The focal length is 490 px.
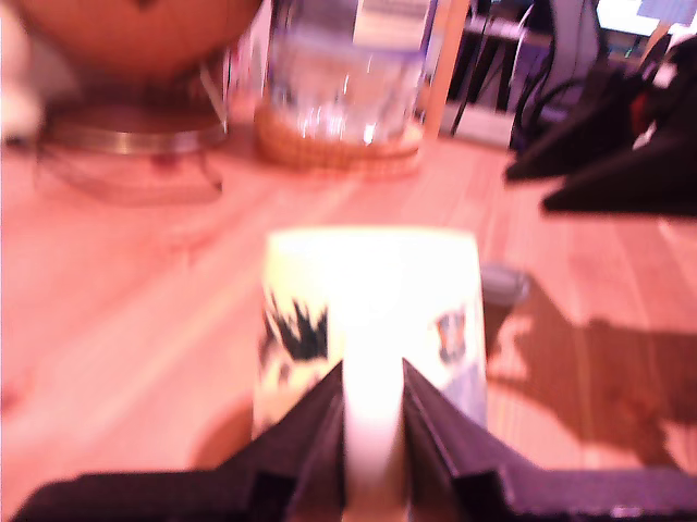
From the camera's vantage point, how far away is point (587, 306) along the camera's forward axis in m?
0.338

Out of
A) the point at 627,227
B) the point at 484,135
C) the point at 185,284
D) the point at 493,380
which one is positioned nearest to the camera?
the point at 493,380

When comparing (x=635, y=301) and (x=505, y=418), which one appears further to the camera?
(x=635, y=301)

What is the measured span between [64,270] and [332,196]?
0.719 ft

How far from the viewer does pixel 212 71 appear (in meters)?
0.547

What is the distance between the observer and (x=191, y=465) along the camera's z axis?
0.187 m

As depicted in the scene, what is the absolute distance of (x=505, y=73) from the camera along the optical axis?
2.873 meters

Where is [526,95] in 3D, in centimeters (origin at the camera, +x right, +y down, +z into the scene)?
(79.4, -84.3, 236.9)

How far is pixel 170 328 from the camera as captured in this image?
0.251m

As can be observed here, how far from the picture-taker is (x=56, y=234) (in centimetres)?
31.0

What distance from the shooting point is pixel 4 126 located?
41.1 centimetres

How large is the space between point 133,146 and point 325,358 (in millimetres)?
392

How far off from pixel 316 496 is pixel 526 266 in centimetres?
31.7

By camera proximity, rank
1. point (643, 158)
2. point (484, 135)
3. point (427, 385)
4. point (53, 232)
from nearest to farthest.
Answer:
1. point (427, 385)
2. point (643, 158)
3. point (53, 232)
4. point (484, 135)

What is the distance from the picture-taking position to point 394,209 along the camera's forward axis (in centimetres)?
43.0

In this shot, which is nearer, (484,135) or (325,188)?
(325,188)

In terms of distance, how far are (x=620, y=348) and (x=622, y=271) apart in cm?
11.7

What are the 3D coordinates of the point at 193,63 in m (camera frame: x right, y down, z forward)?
(-0.162, -0.201, 0.480)

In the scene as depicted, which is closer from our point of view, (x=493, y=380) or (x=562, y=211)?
(x=562, y=211)

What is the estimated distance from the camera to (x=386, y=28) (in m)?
0.425

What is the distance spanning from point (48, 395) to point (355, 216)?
10.02 inches

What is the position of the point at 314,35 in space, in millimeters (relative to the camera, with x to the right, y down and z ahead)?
(-40, -204, 428)

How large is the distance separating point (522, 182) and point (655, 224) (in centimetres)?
30.6
